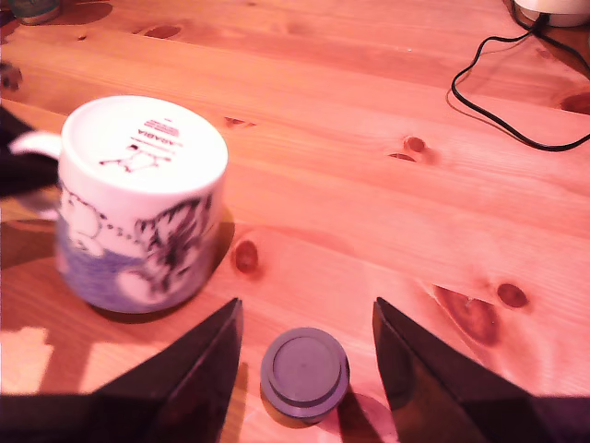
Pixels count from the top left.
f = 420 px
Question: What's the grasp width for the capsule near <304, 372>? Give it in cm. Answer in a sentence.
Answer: The physical width of the capsule near <304, 372> comes out to 3.7 cm.

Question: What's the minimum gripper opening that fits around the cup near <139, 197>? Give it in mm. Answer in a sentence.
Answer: The cup near <139, 197> measures 92 mm across.

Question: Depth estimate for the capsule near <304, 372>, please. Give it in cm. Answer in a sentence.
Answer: From the lens, the capsule near <304, 372> is about 17.2 cm away.

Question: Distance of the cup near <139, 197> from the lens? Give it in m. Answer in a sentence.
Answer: The z-distance from the camera to the cup near <139, 197> is 0.179 m.

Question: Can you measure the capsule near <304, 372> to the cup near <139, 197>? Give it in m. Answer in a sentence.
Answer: Taking depth into account, the capsule near <304, 372> and the cup near <139, 197> are 0.101 m apart.

